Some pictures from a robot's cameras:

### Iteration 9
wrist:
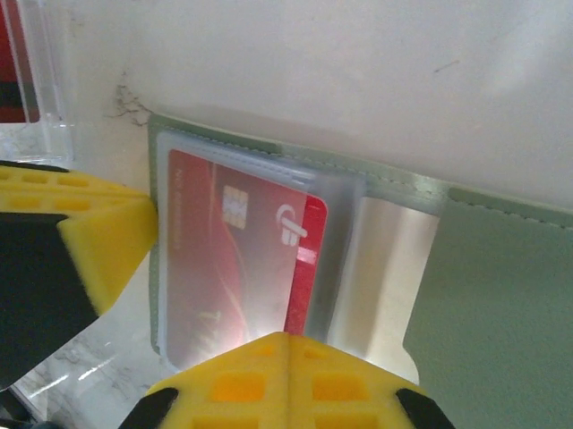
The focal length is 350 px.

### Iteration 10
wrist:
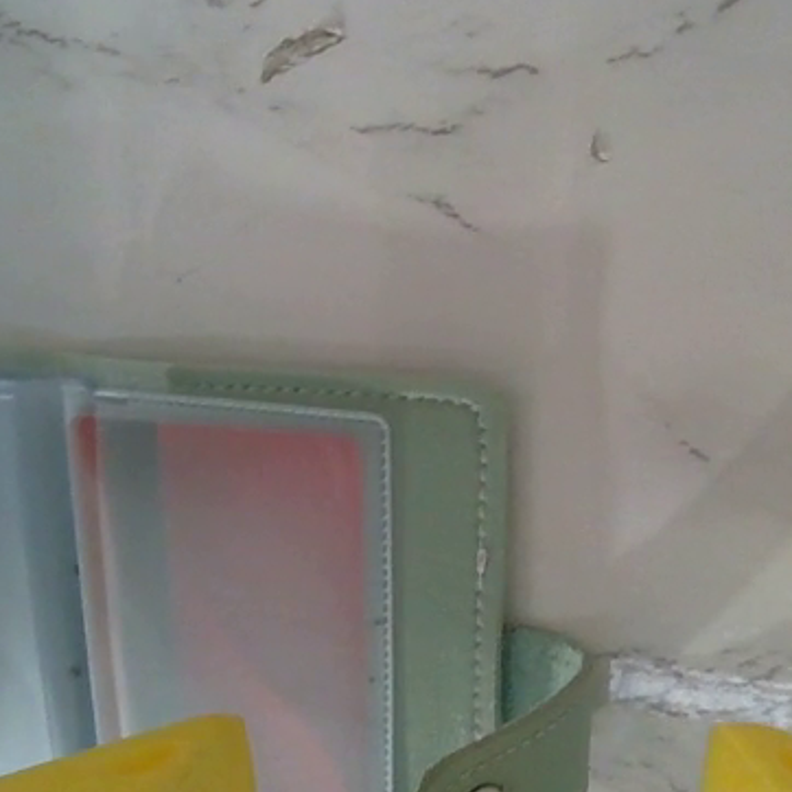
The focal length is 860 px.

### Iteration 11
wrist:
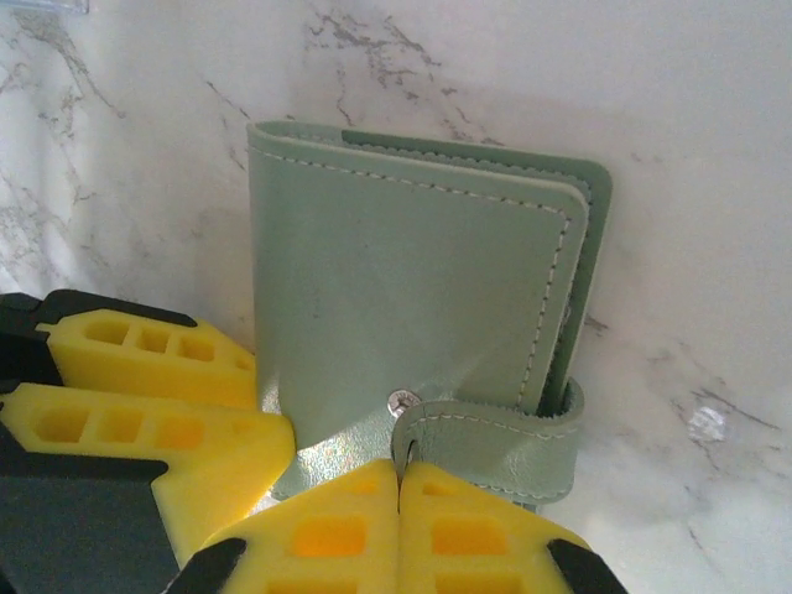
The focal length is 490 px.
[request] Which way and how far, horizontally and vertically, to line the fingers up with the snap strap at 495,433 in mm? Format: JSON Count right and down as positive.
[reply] {"right_mm": 19, "down_mm": -9}
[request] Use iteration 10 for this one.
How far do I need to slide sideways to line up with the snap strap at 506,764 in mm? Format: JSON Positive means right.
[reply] {"right_mm": 4}
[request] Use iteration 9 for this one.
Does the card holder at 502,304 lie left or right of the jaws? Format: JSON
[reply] {"answer": "right"}
